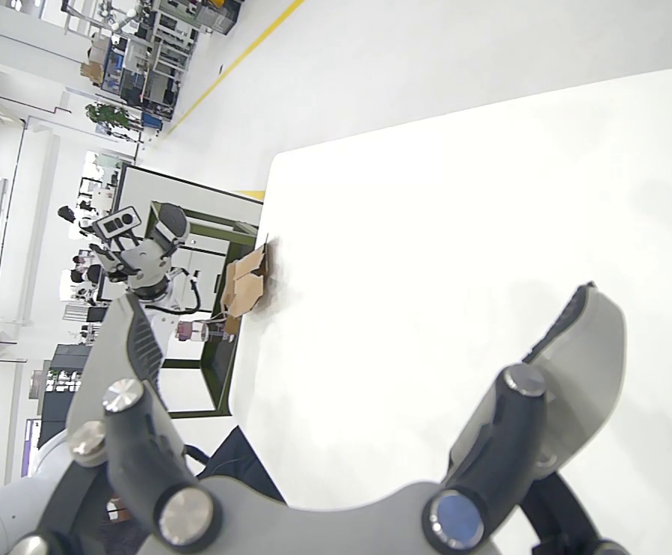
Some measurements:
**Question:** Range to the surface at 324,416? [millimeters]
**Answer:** About 521mm.

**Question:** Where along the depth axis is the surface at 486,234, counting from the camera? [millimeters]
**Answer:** The surface at 486,234 sits about 339mm away.

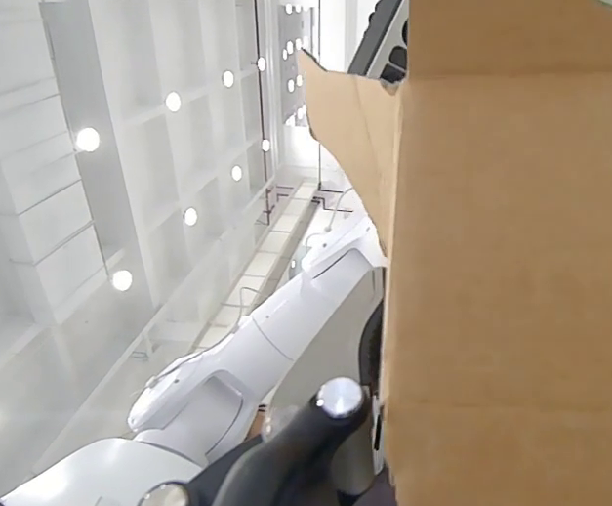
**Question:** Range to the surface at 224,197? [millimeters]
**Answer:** About 7176mm.

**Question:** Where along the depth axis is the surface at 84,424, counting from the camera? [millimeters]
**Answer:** The surface at 84,424 sits about 5131mm away.

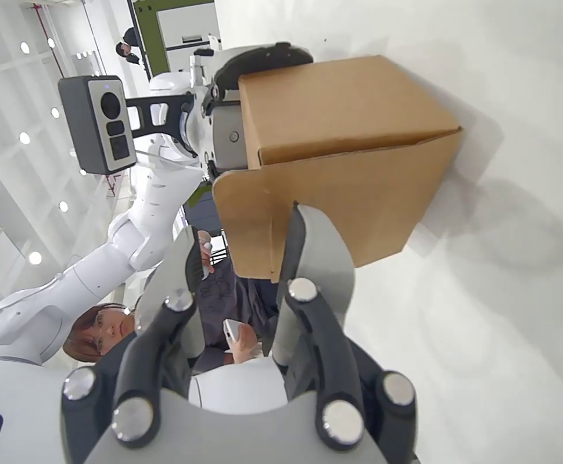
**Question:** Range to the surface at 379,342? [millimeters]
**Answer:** About 257mm.

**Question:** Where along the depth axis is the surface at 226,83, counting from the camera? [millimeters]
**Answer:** The surface at 226,83 sits about 158mm away.

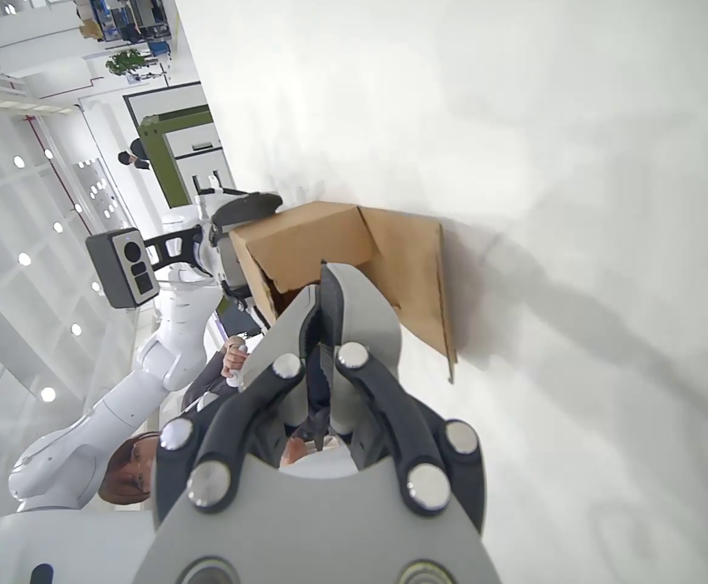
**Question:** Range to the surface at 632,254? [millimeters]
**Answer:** About 73mm.

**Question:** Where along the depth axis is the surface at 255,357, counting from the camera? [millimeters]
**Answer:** The surface at 255,357 sits about 90mm away.

